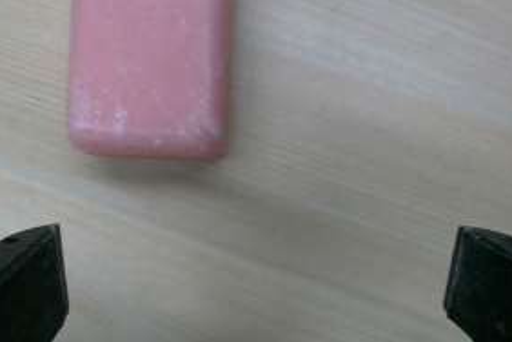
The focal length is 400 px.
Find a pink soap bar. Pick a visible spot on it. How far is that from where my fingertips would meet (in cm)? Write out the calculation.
Where the fingertips would meet: pixel (252, 235), depth ≈ 11.2 cm
Pink soap bar: pixel (149, 39), depth ≈ 12.5 cm
Forward = object depth − fingertip depth = 12.5 − 11.2 = 1.3 cm
Right of the fingertips ≈ -3.1 cm
Down from the fingertips ≈ -6.1 cm
Total distance = √(forward² + right² + down²) = √(1.3² + (-3.1)² + (-6.1)²) = 7.0 cm
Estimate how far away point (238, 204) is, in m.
0.156
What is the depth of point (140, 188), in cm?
15.8
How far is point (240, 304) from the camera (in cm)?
15.7
